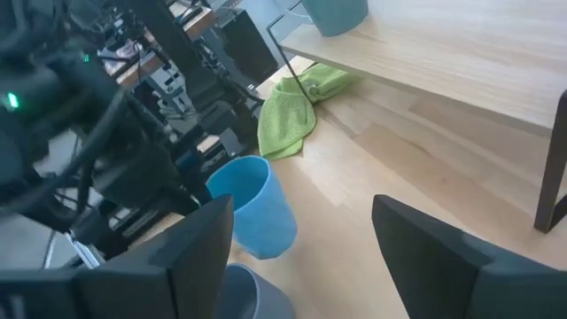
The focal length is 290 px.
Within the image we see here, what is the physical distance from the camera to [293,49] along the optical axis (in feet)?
1.462

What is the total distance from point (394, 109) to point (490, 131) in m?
0.141

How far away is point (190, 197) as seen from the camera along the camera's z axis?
29.0 centimetres

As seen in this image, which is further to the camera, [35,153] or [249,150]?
[249,150]

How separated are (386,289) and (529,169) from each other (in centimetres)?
20.7

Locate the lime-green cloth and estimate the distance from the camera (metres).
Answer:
[297,101], 0.541 metres

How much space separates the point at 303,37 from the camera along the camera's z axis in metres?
0.454

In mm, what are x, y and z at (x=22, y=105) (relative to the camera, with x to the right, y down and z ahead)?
(-161, -33, 176)

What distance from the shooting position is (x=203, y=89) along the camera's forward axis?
486 millimetres

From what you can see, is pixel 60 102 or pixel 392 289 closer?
pixel 60 102

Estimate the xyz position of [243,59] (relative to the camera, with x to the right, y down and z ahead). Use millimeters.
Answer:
(-307, -767, 2234)

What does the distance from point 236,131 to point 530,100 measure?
0.456 metres

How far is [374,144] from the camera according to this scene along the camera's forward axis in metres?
0.444

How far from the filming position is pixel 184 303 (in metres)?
0.064

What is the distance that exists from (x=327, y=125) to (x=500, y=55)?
30.0 cm

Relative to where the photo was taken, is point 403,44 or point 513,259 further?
point 403,44

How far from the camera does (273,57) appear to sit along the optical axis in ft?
7.697

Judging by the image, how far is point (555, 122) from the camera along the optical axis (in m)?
0.182
